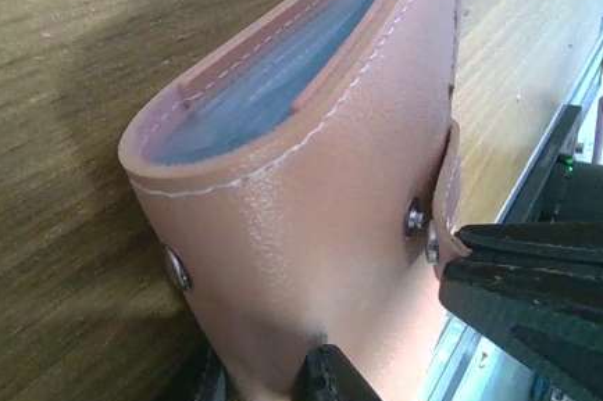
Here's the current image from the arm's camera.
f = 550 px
(1) How far across, left or right, is the card holder at column 293, row 171 from the jaws in cm? Leave out the unit. Positive means right.
Solution: 0.3
